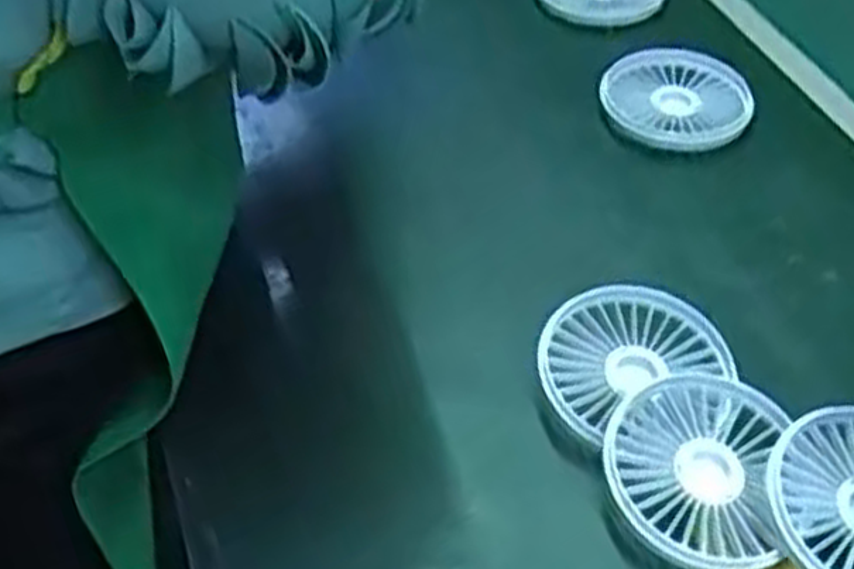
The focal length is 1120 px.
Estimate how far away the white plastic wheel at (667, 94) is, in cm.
68.2
